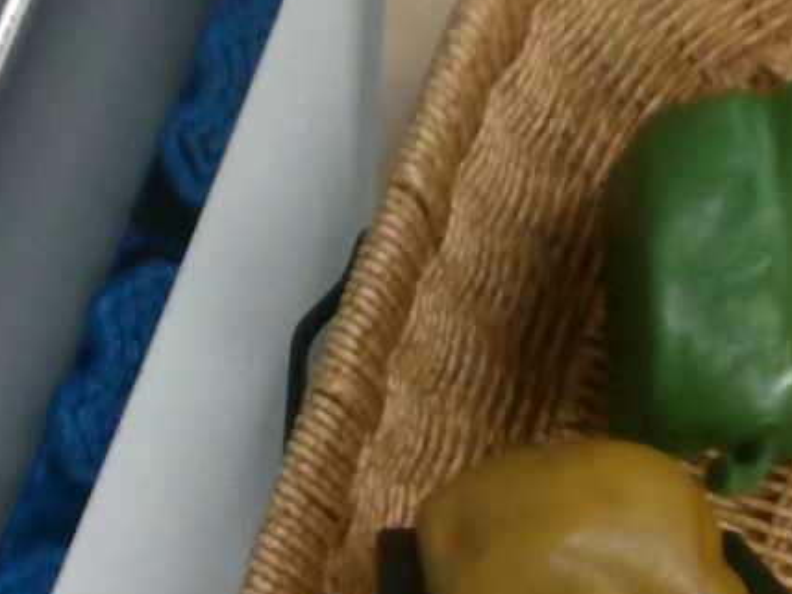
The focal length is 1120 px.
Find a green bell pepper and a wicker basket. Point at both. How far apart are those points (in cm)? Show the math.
Green bell pepper: pixel (781, 328), depth ≈ 21.6 cm
Wicker basket: pixel (465, 356), depth ≈ 26.4 cm
Gap across the image ≈ 5.7 cm
Depth gap = 26.4 - 21.6 = 4.8 cm
Total distance = √(gap across the image² + depth gap²) = √(5.7² + 4.8²) = 7.5 cm
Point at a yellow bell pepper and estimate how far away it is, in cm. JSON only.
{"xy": [583, 587], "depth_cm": 14.3}
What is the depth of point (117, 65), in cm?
53.3
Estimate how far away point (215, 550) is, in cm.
31.6
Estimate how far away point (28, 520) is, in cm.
59.4
